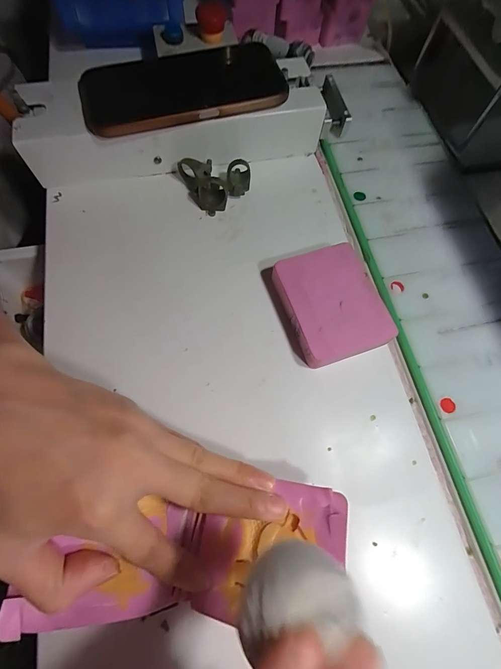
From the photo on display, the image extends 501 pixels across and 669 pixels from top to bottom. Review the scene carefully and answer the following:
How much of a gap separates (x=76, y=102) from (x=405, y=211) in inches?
12.01

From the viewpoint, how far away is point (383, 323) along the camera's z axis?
0.752 feet

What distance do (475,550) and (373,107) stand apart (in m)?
0.392

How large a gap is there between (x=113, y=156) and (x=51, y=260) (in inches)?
4.81

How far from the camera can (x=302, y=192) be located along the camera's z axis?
0.957ft

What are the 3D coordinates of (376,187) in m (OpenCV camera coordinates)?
(0.115, -0.134, 0.291)

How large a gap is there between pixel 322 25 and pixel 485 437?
0.459 m

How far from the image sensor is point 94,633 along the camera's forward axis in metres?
0.180

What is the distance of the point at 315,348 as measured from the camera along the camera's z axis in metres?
0.220

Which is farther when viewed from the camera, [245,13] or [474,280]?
[245,13]

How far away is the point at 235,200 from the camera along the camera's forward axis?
28.9 cm

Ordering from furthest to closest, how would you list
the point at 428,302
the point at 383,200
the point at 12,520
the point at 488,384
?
the point at 383,200
the point at 428,302
the point at 488,384
the point at 12,520

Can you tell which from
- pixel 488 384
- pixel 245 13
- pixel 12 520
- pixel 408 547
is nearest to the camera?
pixel 12 520

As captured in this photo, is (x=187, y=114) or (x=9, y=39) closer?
(x=187, y=114)

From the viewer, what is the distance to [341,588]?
4.14 inches

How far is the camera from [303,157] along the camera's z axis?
0.310m

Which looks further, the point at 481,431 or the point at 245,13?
the point at 245,13

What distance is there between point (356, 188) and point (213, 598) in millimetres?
319

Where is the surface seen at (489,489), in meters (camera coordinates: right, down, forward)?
(0.154, 0.100, 0.206)

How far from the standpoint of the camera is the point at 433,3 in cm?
37.3

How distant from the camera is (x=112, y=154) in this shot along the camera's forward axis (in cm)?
27.3

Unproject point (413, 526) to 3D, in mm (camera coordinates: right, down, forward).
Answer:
(104, 123, 204)

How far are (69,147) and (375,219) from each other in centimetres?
26.4
